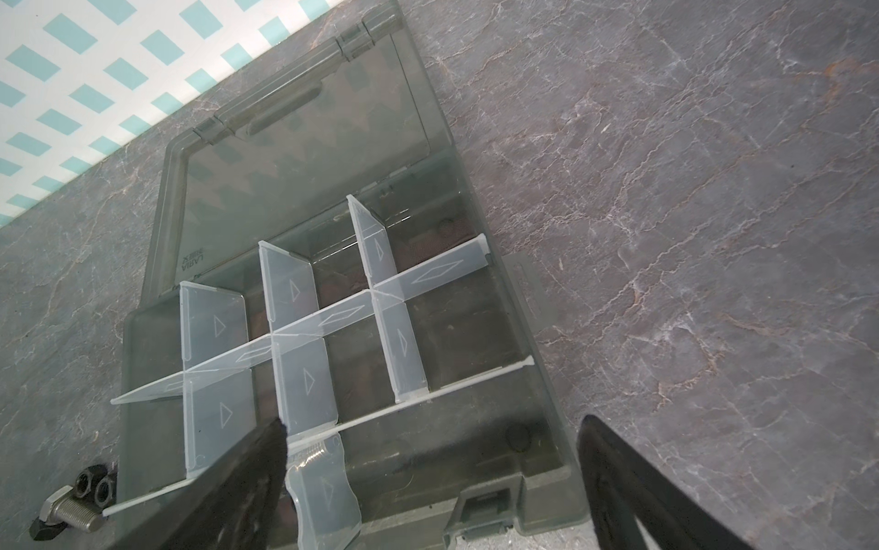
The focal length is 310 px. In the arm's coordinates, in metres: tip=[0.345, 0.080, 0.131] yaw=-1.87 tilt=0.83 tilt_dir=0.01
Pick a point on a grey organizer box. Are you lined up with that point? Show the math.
Grey organizer box: pixel (331, 310)
Where the gripper would land if lowered vertically: (486, 402)
Error right in the picture ~ -0.085 m
Error up in the picture ~ 0.052 m
Picture right, in the arm's axes = (cos(yaw), sin(yaw)) = (cos(-1.87), sin(-1.87)) = (-0.295, -0.956)
Picture up, in the arm's axes = (-sin(yaw), cos(yaw)) = (0.956, -0.295)
Move = error right * picture right + error up * picture up = -0.085 * (-0.295, -0.956) + 0.052 * (0.956, -0.295) = (0.075, 0.066) m
Goal = tip + move = (0.345, 0.080) + (0.075, 0.066) = (0.420, 0.146) m
Distance to move = sqrt(0.075**2 + 0.066**2) = 0.100 m
Lined up (within 0.02 m)? 0.100 >= 0.02, so no
